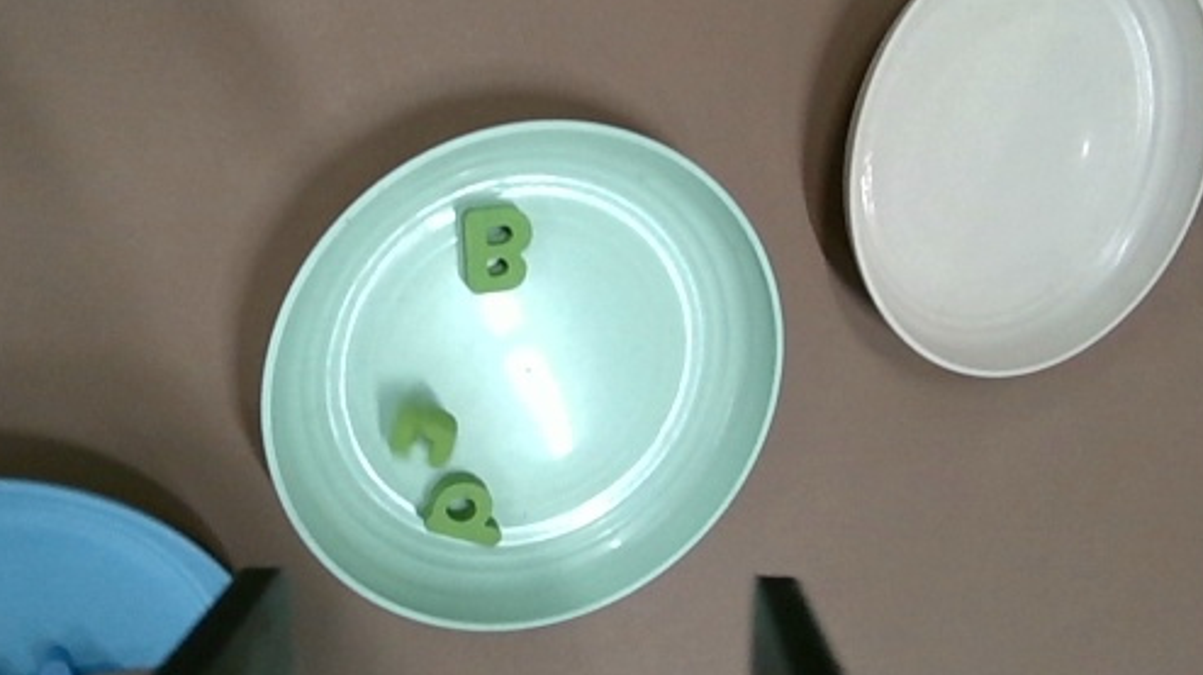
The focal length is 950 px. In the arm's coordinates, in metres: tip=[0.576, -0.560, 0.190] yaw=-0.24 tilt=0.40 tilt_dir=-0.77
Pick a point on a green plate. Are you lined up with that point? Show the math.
Green plate: pixel (607, 386)
Spot straight below the gripper: (365, 313)
Offset right in the picture ~ 0.092 m
Offset up in the picture ~ -0.043 m
Picture right, in the arm's axes = (cos(yaw), sin(yaw)) = (cos(-0.24), sin(-0.24)) = (0.971, -0.238)
Picture up, in the arm's axes = (-sin(yaw), cos(yaw)) = (0.238, 0.971)
Move = offset right * picture right + offset up * picture up = 0.092 * (0.971, -0.238) + (-0.043) * (0.238, 0.971) = (0.079, -0.064) m
Target = tip + move = (0.576, -0.560) + (0.079, -0.064) = (0.655, -0.624) m
Distance to move = sqrt(0.079**2 + (-0.064)**2) = 0.102 m
Lined up (within 0.02 m)? 0.102 >= 0.02, so no
